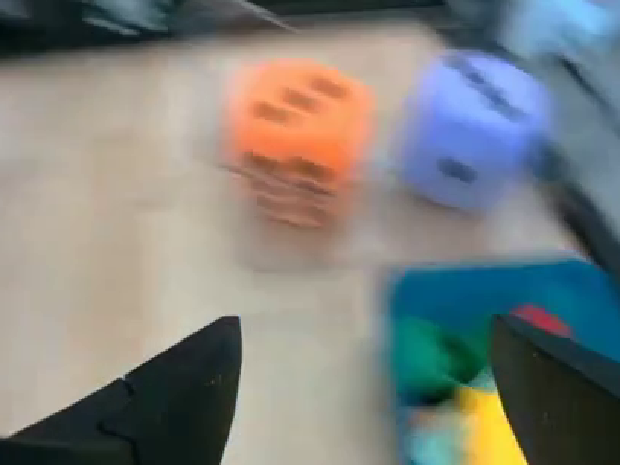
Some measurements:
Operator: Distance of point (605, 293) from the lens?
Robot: About 26.2 cm
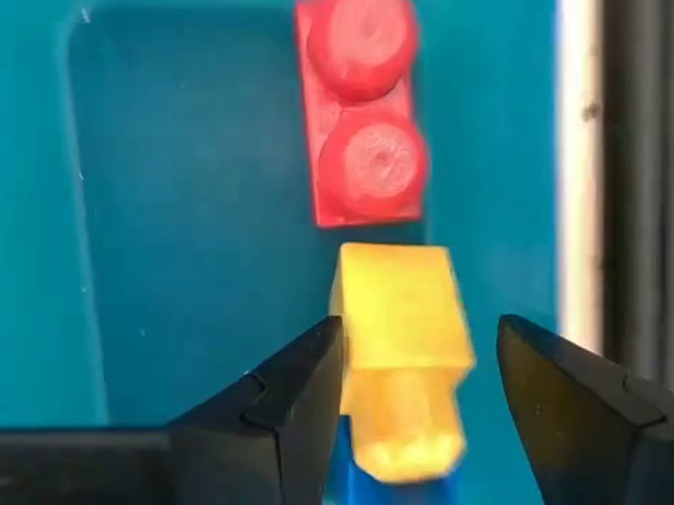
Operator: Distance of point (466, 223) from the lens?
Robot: About 15.1 cm
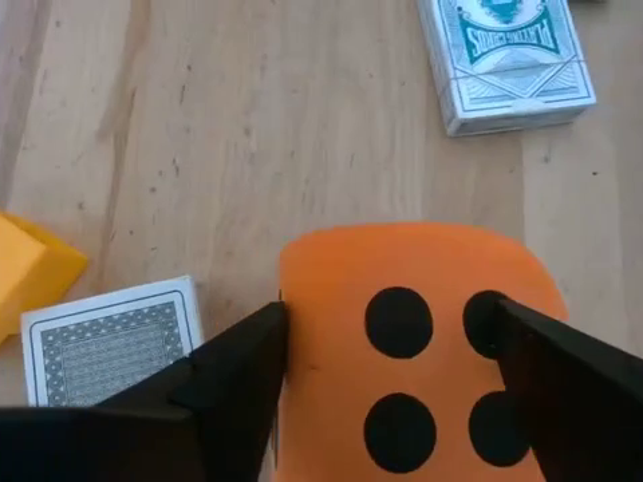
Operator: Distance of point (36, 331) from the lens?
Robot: About 16.7 cm
